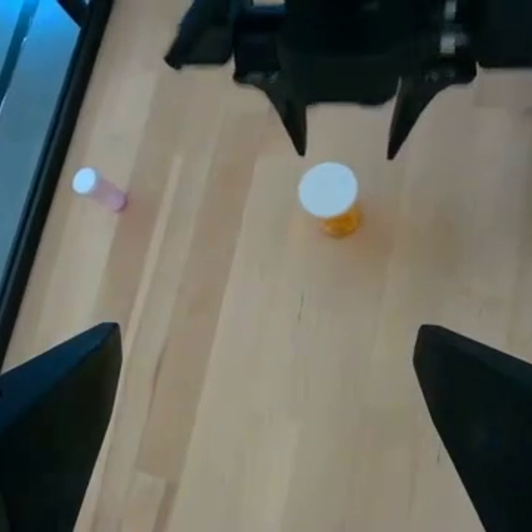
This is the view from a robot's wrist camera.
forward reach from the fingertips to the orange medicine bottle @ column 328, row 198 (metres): 0.27
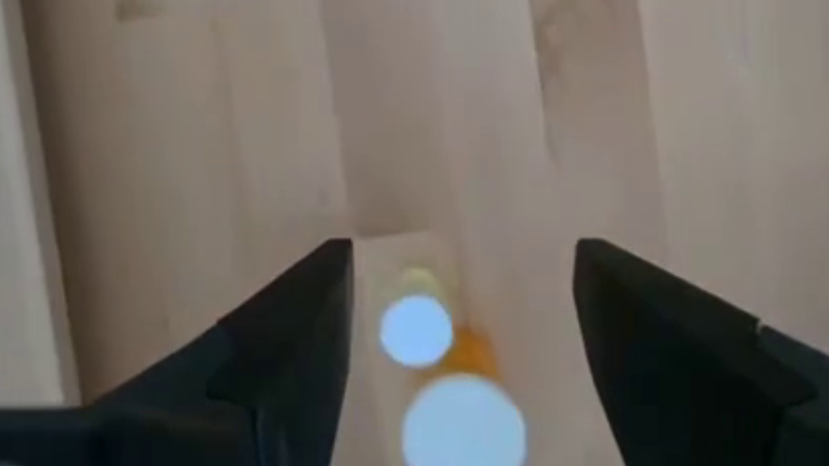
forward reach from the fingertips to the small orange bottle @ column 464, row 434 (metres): 0.09
